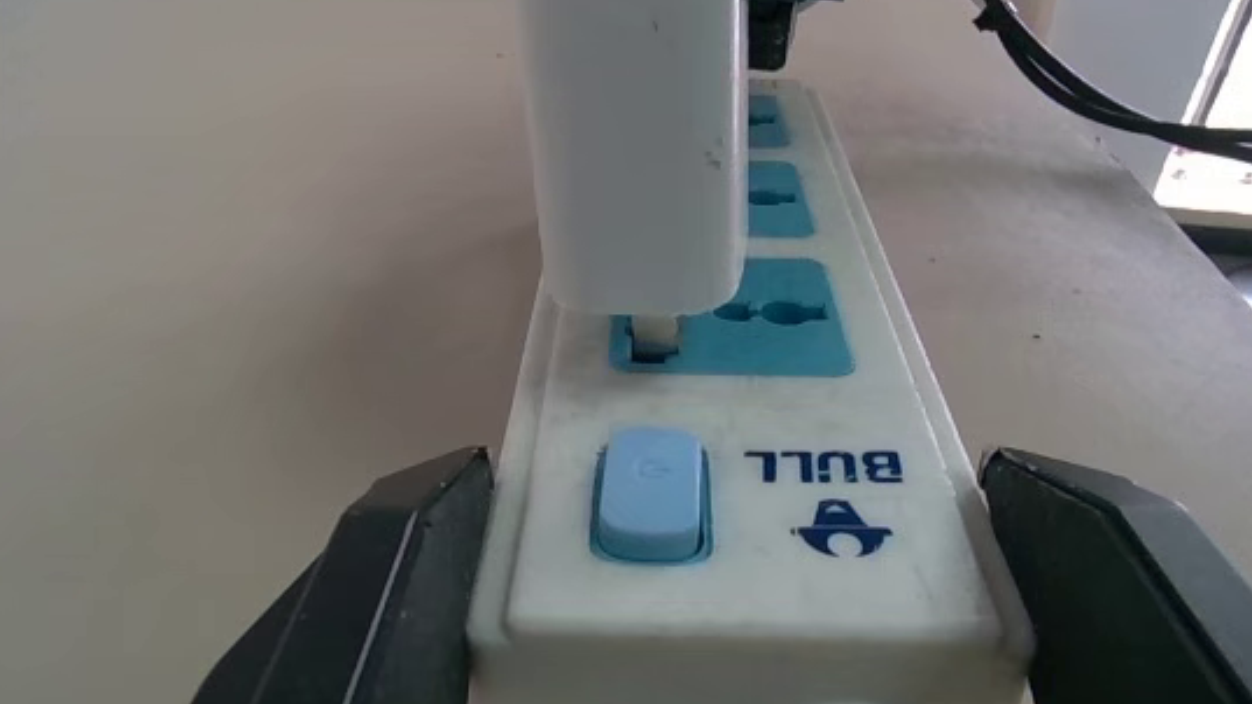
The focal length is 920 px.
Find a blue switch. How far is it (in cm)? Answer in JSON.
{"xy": [653, 469], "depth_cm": 9.8}
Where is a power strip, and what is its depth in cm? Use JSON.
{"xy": [845, 611], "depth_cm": 8.6}
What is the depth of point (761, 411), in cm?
11.2
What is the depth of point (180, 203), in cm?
20.8
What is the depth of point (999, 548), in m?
0.096
